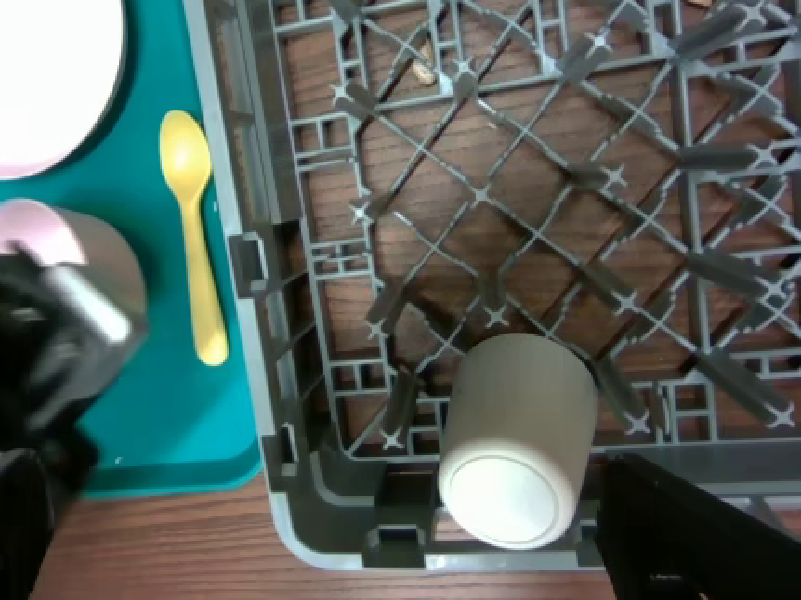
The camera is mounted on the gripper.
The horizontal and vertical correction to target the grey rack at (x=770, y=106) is 21.3 centimeters to the right and 2.1 centimeters up.
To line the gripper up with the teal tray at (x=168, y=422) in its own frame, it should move 10.6 centimeters to the left and 19.9 centimeters down.
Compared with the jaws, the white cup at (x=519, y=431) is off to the right.
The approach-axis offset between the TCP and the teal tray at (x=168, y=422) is 25.6 centimeters.
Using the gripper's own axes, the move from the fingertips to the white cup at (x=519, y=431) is 8.1 centimeters to the right, 9.6 centimeters down and 12.7 centimeters forward.
